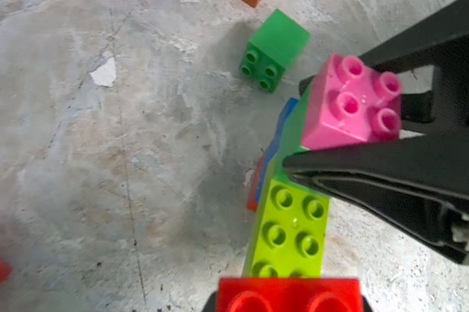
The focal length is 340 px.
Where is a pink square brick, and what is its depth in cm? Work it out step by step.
Location: (355, 95)
Edges: (349, 144), (360, 59)
Span in pixels = sqrt((360 - 349)**2 + (144 - 59)**2) = 86 px
True span ~ 3.0 cm
Distance = focal length * true span / span in pixels = 340 * 3.0 / 86 = 11.9 cm
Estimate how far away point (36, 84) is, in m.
0.208
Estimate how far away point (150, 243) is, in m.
0.189
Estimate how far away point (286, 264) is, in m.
0.145
